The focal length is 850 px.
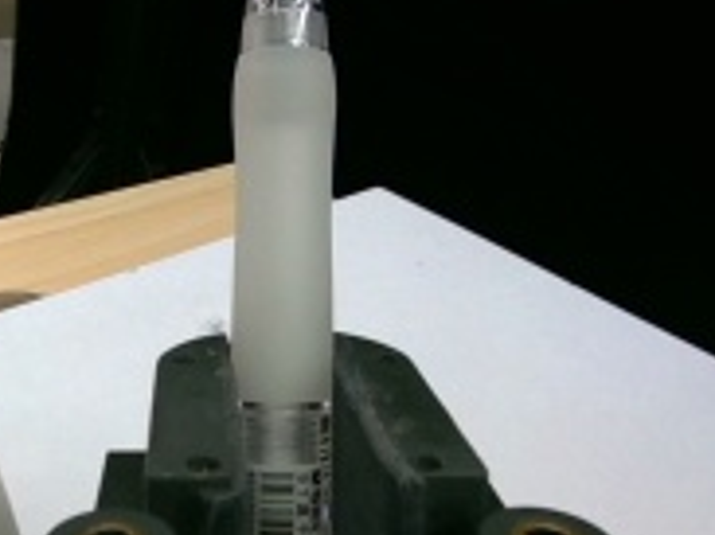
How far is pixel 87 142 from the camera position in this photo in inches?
53.96

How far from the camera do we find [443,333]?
397 millimetres

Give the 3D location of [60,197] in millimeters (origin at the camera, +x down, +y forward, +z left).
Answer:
(-125, 1432, 516)

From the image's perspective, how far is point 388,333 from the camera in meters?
0.385

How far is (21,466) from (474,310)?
0.782ft

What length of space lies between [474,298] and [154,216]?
0.593 feet

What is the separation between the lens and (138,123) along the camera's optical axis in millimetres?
1353

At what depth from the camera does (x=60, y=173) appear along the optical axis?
4.658 feet

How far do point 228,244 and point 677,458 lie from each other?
0.721 feet

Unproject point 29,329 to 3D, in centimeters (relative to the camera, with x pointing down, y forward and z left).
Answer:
(2.4, 31.8, 12.9)

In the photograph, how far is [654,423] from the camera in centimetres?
37.7

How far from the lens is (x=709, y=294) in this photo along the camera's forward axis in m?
0.735

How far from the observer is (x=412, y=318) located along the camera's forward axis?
0.404m

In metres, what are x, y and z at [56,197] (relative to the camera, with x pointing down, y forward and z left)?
(-0.125, 1.434, 0.525)

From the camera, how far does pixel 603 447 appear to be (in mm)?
352

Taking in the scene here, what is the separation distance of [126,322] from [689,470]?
231mm
